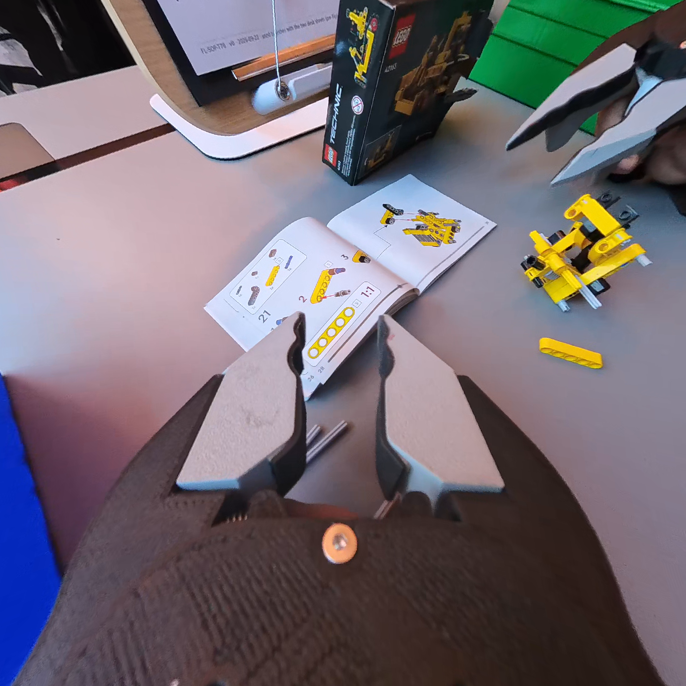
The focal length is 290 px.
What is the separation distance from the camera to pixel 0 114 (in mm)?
304

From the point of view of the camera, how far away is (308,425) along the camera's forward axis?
0.167m

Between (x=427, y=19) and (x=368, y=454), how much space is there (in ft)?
0.953

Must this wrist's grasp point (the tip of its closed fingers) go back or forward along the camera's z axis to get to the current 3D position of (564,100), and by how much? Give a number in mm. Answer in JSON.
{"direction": "forward", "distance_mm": 82}

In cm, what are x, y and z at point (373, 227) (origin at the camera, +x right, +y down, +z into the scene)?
(2.6, -9.9, 24.6)

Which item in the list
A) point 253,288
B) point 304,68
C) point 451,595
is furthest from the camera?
point 304,68

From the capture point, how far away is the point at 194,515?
5.7 cm

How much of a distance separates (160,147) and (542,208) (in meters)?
0.385

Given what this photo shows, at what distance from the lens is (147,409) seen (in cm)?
16.5

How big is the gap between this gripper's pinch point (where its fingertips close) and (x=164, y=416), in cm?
11.7

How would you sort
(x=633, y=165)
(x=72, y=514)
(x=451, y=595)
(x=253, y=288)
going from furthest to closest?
(x=633, y=165)
(x=253, y=288)
(x=72, y=514)
(x=451, y=595)

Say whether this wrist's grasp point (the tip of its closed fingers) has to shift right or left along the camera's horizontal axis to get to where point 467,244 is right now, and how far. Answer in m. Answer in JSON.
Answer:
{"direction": "right", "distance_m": 0.107}

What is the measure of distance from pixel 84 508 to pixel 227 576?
15.0 centimetres

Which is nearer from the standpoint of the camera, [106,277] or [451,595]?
[451,595]

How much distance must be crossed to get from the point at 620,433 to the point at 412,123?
30.8 cm

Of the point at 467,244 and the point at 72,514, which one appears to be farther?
the point at 467,244

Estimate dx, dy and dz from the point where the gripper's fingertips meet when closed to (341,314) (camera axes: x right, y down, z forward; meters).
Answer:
(-0.001, -0.003, 0.029)

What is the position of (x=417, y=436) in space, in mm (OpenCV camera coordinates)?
(19, 24, 73)

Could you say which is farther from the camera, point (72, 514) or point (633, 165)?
point (633, 165)

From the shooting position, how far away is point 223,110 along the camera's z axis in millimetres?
204

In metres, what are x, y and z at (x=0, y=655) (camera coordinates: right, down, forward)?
(-0.103, 0.094, 0.086)

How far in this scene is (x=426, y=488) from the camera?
0.064 m

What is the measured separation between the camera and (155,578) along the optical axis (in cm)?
4.6

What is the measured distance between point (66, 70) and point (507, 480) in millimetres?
2416

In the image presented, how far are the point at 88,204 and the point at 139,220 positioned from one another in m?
0.051

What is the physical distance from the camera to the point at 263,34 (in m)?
0.205

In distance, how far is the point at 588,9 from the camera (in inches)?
11.72
